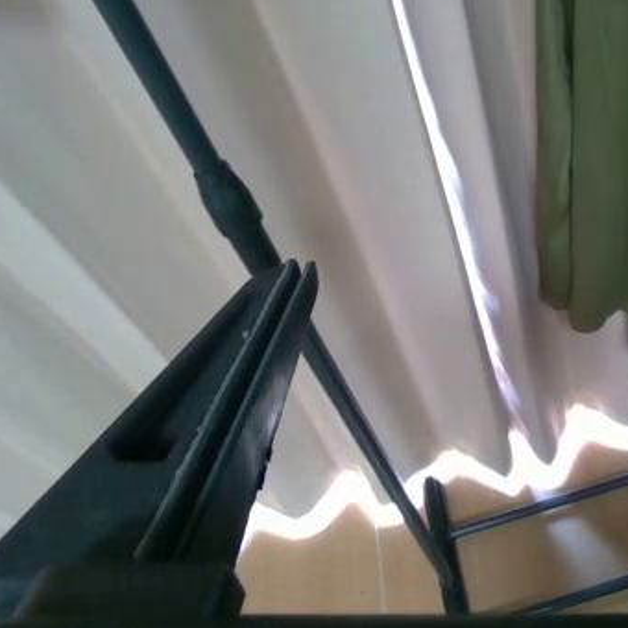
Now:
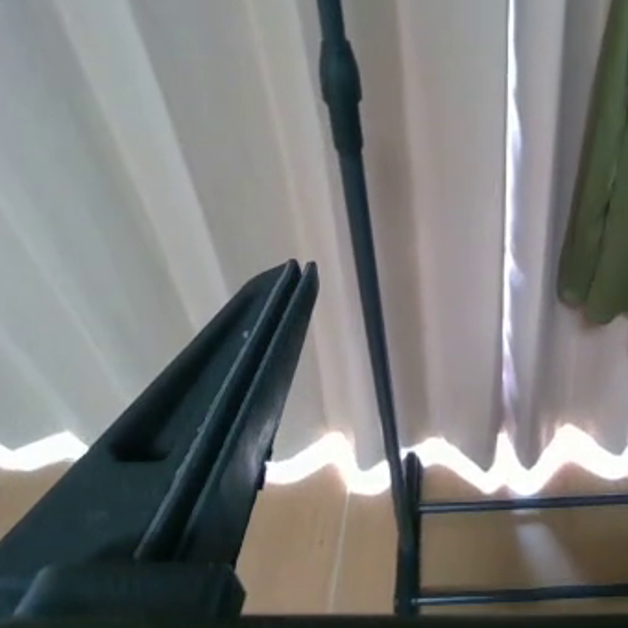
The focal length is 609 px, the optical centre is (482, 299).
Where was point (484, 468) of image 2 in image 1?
[504, 473]
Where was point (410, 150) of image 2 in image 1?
[343, 202]
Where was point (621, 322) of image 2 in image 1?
[609, 313]
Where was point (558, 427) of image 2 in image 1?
[567, 412]
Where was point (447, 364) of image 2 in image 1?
[441, 390]
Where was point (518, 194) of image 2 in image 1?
[470, 225]
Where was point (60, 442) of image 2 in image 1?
hidden
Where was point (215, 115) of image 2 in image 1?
[117, 226]
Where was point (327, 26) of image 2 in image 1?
[199, 153]
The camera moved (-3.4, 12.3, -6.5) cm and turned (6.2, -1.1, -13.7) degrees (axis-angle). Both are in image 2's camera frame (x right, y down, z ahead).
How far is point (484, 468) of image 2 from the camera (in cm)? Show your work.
Match in image 1: (504, 473)
Lens distortion: small
Without the rotation = (504, 473) rotated by (-6.2, 1.1, 13.7) degrees = (465, 548)
Disparity in y = 548 - 468 = 80 px
Pixels from centre = 548 - 299 = 249 px
Depth = (focal length * move down - pixels from centre * move ahead) / disparity = (609 * 12.3 - 249 * (-6.5)) / 80 = (7490.7 - (-1618.5)) / 80 = 9109.2 / 80 = 113.9 cm
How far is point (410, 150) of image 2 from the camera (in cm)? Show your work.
Match in image 1: (343, 202)
Lens distortion: small
Without the rotation = (343, 202) rotated by (-6.2, 1.1, 13.7) degrees = (376, 240)
Disparity in y = 240 - 150 = 90 px
Pixels from centre = 240 - 299 = -59 px
Depth = (focal length * move down - pixels from centre * move ahead) / disparity = (609 * 12.3 - (-59) * (-6.5)) / 90 = (7490.7 - 383.5) / 90 = 7107.2 / 90 = 79.0 cm
